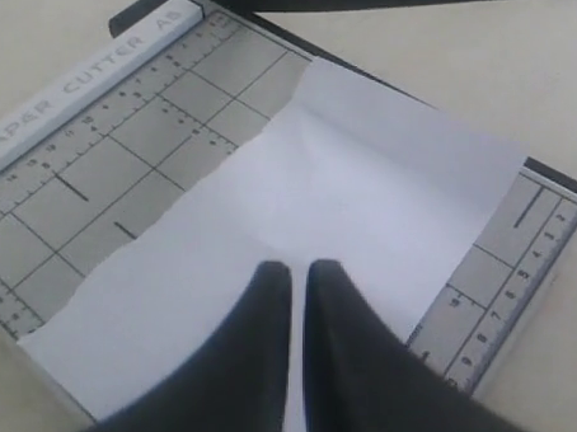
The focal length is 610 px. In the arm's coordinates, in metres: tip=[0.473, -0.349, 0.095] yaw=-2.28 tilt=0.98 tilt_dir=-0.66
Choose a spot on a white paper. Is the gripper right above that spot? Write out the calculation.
White paper: at (361, 175)
Going straight down, the gripper lands at: (307, 421)
Offset right in the image ~ 0.024 m
Offset up in the image ~ 0.095 m
Image right, in the arm's axes = (cos(yaw), sin(yaw)) = (cos(-2.28), sin(-2.28)) = (-0.651, -0.759)
Image up, in the arm's axes = (-sin(yaw), cos(yaw)) = (0.759, -0.651)
Move = offset right * image right + offset up * image up = 0.024 * (-0.651, -0.759) + 0.095 * (0.759, -0.651) = (0.056, -0.080) m
New position = tip + move = (0.473, -0.349) + (0.056, -0.080) = (0.529, -0.429) m
Distance to move = sqrt(0.056**2 + (-0.080)**2) = 0.098 m
Lined up (within 0.02 m)? 0.098 >= 0.02, so no
